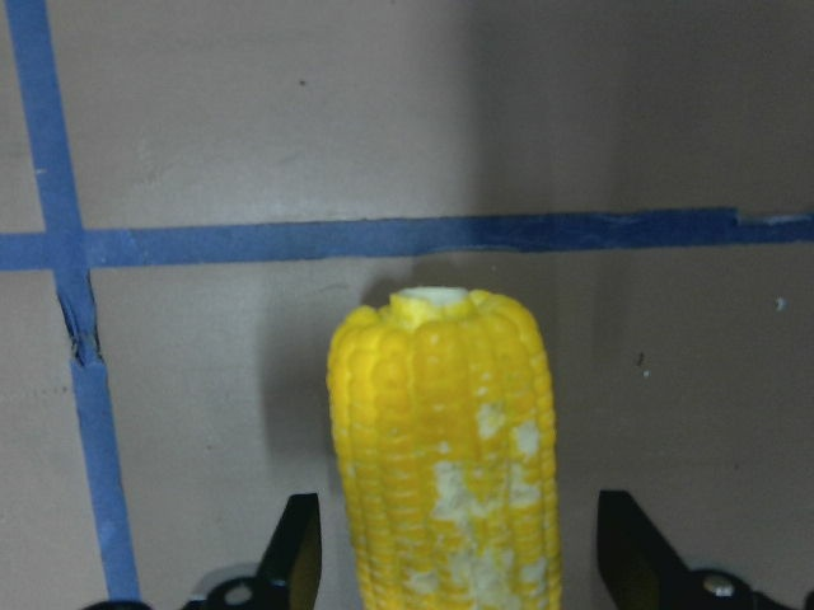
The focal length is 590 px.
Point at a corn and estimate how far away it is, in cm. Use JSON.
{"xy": [439, 380], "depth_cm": 11.9}
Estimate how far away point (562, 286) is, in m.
0.158
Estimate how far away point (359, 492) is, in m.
0.129
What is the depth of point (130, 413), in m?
0.165
